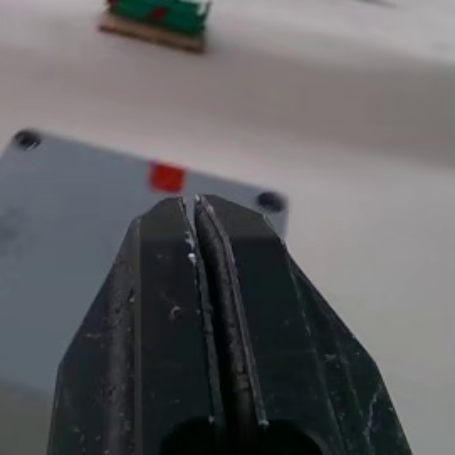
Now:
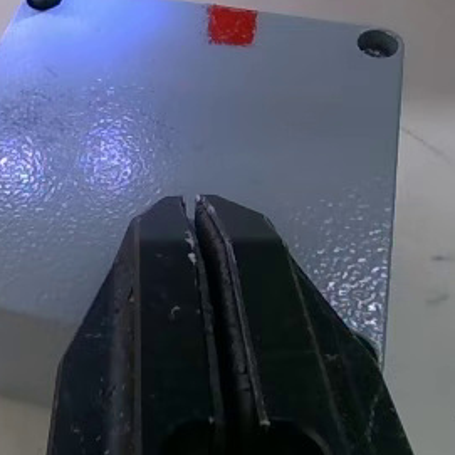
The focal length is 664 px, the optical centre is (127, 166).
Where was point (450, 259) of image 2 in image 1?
hidden
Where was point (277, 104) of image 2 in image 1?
hidden
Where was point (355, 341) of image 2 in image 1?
on the gripper
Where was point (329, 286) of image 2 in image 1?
hidden
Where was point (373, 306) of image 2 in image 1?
hidden
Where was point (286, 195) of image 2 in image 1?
hidden
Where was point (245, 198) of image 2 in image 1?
hidden
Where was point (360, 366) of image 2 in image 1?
on the gripper
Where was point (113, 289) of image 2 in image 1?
on the gripper
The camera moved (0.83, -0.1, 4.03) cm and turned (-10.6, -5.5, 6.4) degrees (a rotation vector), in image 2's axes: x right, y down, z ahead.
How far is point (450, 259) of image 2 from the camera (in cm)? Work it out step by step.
Match in image 1: hidden, so can't triangulate
Depth ≈ 15.7 cm
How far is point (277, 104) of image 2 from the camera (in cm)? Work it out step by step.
Match in image 1: hidden, so can't triangulate
Depth ≈ 11.7 cm
